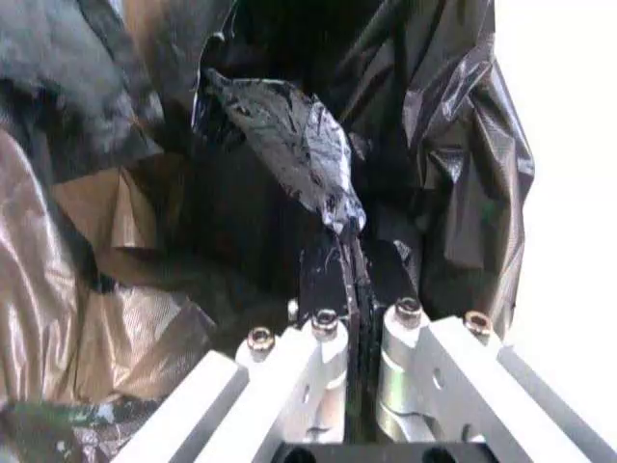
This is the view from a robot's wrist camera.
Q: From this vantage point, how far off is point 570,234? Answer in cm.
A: approximately 23.1 cm
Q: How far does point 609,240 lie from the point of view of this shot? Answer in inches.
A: approximately 8.9 in
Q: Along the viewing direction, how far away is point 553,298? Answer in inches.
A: approximately 9.7 in
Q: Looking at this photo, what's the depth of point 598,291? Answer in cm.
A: approximately 23.7 cm
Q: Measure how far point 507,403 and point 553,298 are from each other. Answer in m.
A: approximately 0.244 m
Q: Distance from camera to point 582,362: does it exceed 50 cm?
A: nope
